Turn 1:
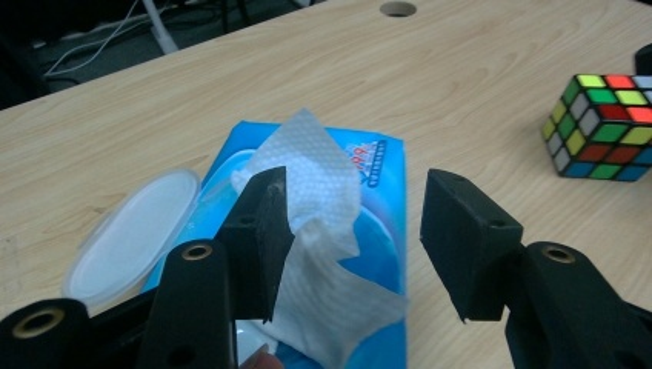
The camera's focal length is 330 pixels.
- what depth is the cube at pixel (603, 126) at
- 0.220 metres
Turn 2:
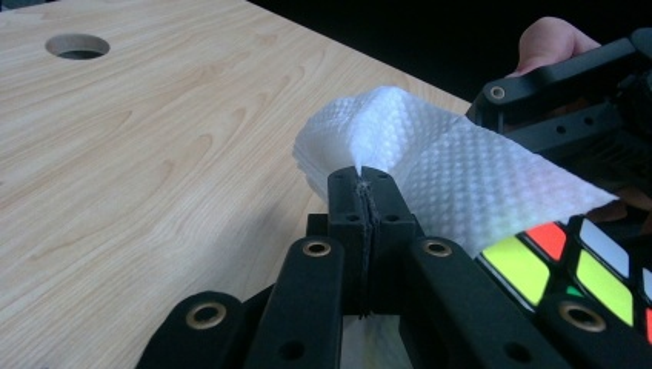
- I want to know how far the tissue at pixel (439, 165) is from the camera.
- 0.107 metres
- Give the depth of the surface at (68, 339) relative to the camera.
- 0.156 metres
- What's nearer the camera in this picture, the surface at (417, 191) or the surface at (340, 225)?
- the surface at (340, 225)
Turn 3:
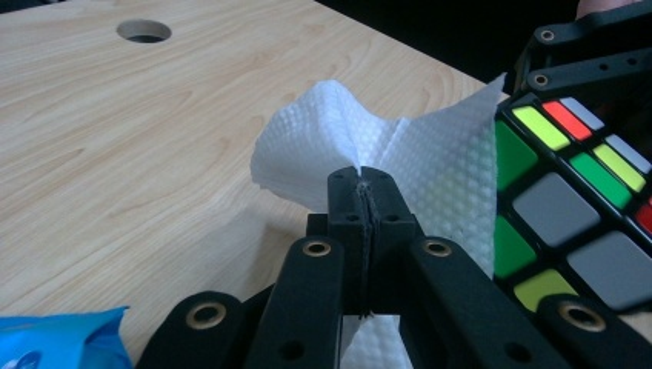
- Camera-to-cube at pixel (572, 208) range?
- 0.104 metres
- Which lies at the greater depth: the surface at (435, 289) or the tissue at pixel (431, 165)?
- the tissue at pixel (431, 165)
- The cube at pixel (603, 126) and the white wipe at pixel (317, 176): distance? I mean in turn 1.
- 0.200 metres
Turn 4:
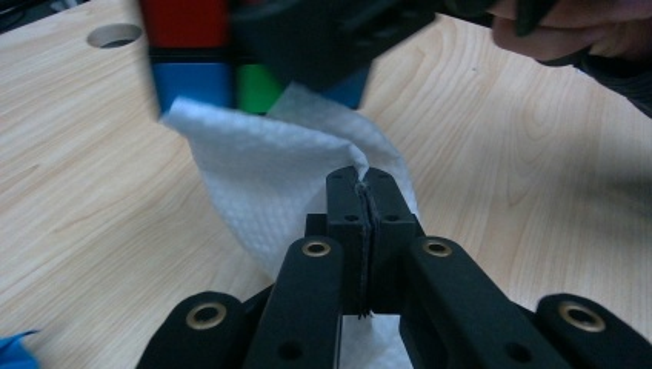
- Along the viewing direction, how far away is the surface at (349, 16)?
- 0.065 metres
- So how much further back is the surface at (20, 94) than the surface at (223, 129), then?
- 0.182 metres
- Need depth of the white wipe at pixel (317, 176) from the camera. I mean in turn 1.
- 0.162 metres
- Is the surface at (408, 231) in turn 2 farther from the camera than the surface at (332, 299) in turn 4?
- yes
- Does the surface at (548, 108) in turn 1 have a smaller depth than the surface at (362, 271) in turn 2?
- no
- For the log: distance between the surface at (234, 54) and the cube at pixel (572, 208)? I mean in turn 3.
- 0.327 metres
